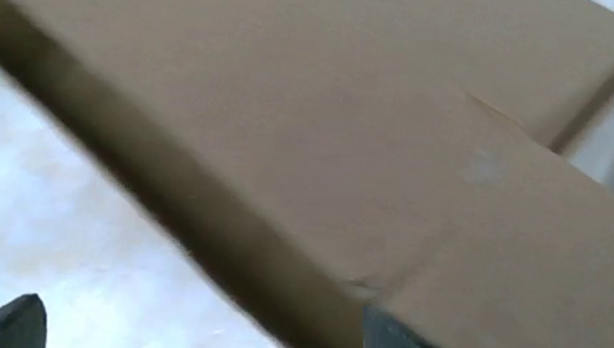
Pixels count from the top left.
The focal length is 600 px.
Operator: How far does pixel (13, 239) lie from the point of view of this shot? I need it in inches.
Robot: Approx. 14.4 in.
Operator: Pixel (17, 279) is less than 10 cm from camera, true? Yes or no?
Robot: No.
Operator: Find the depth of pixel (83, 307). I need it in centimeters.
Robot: Approx. 34.4 cm.
